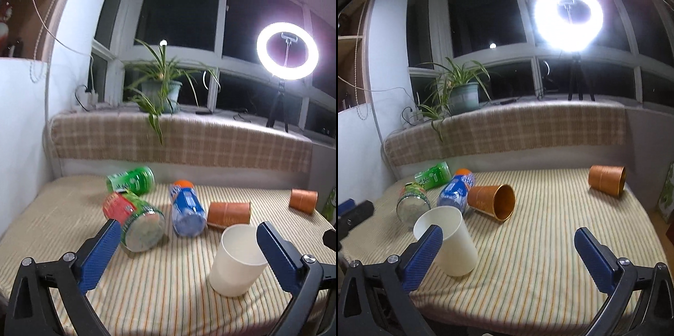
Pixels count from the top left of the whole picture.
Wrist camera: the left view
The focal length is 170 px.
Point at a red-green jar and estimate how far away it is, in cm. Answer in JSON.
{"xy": [137, 221], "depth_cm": 24.0}
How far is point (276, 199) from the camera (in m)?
0.492
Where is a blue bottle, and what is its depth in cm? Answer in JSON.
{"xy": [186, 209], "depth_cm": 30.2}
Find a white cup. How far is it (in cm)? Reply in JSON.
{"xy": [238, 262], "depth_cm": 16.6}
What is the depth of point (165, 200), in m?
0.434
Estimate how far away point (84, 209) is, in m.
0.347
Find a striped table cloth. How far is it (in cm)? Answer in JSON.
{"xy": [159, 289], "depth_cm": 20.8}
